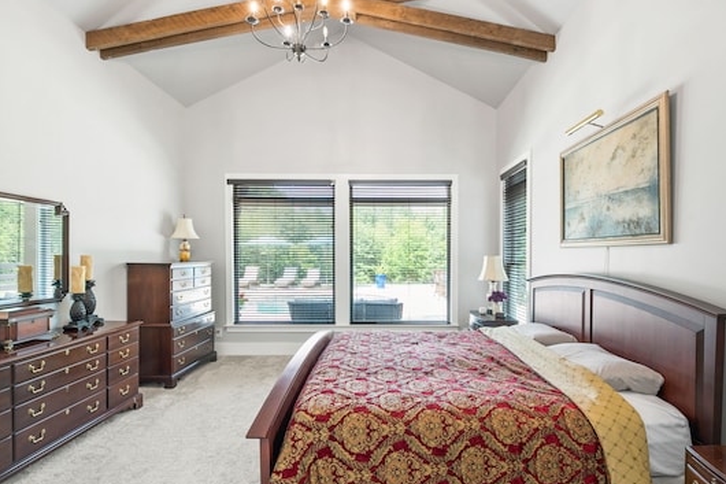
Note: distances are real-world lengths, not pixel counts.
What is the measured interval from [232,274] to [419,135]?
119 inches

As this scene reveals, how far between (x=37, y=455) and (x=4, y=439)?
27 centimetres

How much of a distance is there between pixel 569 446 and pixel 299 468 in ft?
3.73

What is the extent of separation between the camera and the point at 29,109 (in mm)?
2999

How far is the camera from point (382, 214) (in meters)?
4.95

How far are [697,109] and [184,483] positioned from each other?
3.40m

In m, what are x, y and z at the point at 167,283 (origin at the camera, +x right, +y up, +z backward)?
(-1.96, -0.42, -3.93)

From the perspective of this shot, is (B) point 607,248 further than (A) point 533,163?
No

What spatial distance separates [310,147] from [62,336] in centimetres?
324

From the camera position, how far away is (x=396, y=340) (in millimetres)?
2958

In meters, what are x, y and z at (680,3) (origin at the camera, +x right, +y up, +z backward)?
(1.63, 1.22, -1.92)

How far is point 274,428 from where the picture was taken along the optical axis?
5.32ft

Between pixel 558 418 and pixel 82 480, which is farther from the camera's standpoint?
pixel 82 480

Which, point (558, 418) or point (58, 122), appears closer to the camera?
point (558, 418)

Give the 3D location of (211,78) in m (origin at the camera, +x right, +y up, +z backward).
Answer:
(-1.83, 1.97, -4.82)

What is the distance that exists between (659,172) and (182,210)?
16.3 feet

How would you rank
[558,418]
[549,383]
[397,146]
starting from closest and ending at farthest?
[558,418] < [549,383] < [397,146]

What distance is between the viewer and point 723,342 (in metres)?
1.50

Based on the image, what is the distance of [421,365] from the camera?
89.3 inches

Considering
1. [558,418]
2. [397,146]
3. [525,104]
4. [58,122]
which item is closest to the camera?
[558,418]

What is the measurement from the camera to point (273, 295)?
5.03 m

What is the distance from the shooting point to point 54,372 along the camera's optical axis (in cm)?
253

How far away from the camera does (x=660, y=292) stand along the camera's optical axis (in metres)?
1.84
